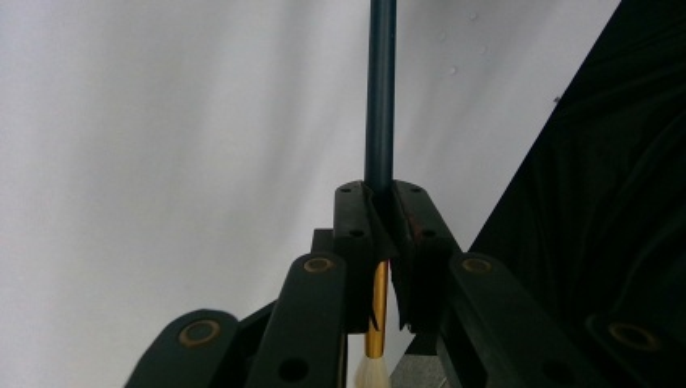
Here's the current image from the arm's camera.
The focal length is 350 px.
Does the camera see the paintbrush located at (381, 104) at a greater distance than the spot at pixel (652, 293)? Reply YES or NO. NO
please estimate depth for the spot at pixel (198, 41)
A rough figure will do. 0.14m
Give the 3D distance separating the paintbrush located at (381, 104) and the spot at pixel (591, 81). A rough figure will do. 0.22m
